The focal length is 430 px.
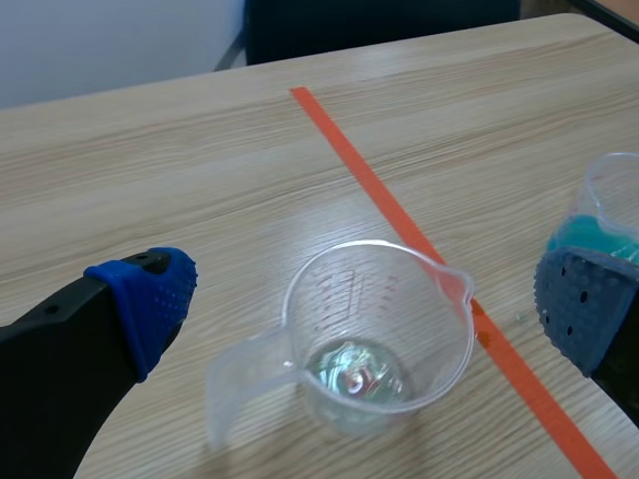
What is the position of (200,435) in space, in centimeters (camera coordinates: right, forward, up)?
(-6.9, 24.8, -11.4)

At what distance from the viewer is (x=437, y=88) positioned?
517 millimetres

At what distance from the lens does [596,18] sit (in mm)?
749

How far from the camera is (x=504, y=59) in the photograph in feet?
1.895

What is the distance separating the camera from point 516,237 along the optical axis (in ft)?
1.203

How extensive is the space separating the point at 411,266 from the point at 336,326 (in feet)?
0.254

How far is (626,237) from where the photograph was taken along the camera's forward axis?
272 millimetres

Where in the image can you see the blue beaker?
[623, 217]

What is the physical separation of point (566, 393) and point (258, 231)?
0.251 meters

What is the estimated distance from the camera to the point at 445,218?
377 millimetres

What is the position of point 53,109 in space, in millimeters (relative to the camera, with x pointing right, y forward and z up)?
(-265, 435, 129)

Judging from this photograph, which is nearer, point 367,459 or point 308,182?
point 367,459

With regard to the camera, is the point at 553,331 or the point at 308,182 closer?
the point at 553,331

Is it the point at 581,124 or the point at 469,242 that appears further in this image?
the point at 581,124

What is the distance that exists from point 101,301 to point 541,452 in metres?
0.274

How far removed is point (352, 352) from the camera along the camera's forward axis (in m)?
0.282

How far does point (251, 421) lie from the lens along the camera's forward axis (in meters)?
0.256

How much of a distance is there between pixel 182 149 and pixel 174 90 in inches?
4.05
